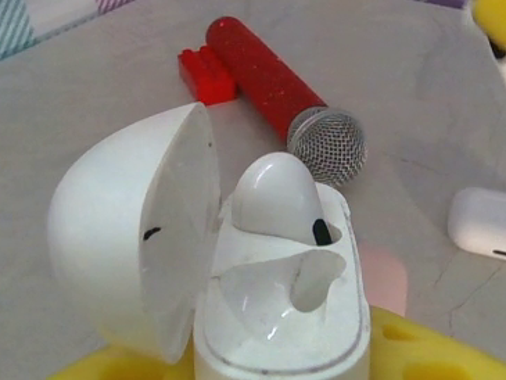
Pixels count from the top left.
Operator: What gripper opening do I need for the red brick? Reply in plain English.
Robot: From the image, the width of the red brick is estimated at 0.034 metres.
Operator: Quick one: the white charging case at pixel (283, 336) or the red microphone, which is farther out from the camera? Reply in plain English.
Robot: Of the pair the red microphone and the white charging case at pixel (283, 336), the one farther out is the red microphone.
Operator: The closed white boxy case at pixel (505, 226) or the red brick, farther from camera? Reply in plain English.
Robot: Ranking the closed white boxy case at pixel (505, 226) and the red brick by depth, the farther comes out as the red brick.
